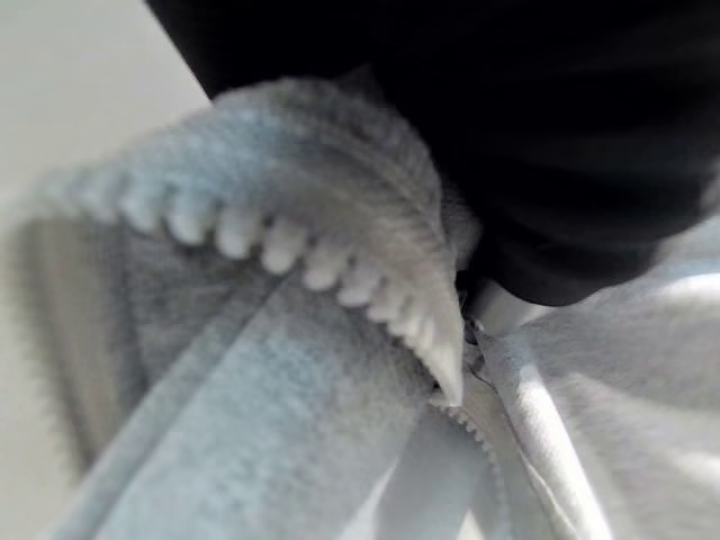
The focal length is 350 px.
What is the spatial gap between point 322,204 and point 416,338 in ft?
0.10

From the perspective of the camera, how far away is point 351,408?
0.07 metres

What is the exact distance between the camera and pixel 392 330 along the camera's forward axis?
0.07 metres

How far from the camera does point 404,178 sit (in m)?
0.07

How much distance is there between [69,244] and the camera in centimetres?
5.6

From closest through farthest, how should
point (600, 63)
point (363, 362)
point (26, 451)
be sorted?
point (600, 63) → point (363, 362) → point (26, 451)

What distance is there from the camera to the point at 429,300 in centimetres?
7.0

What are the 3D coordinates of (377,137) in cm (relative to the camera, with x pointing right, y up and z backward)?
(0.2, 3.0, -7.0)

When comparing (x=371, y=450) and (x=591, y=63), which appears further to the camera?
(x=371, y=450)

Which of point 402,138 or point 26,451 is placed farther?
point 26,451

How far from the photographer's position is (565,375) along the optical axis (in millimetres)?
101

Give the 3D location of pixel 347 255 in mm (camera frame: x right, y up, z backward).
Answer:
(-4, 6, -61)

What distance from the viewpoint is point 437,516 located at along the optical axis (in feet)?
0.31

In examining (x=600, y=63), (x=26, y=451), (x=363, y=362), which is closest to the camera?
(x=600, y=63)

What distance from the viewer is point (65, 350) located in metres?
0.06

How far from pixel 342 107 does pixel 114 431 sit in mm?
72

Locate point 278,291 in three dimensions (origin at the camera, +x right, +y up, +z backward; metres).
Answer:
(-0.016, 0.000, -0.064)

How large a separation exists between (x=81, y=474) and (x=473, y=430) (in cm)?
8.7

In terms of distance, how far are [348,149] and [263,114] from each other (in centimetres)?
1.6

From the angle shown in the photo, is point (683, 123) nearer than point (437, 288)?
Yes

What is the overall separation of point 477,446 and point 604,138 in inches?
3.19

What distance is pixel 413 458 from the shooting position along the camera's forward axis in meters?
0.09

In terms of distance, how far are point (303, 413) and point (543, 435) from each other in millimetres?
72
